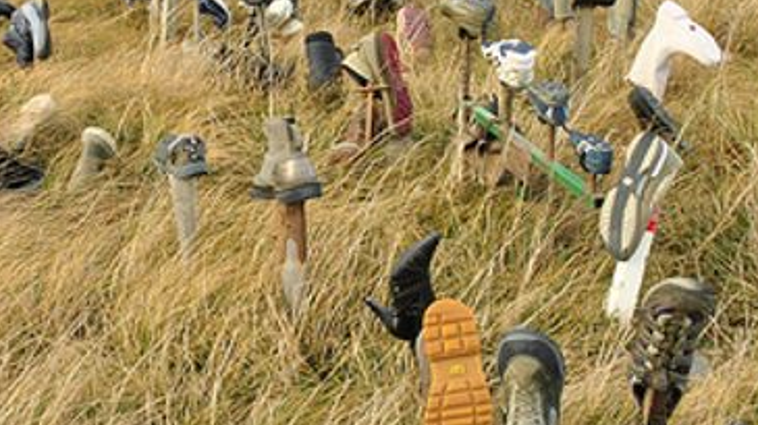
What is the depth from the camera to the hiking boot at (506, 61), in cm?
332.2
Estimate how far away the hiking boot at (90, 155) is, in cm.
387.9
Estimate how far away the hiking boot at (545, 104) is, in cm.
327.0
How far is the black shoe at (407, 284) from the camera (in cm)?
244.9
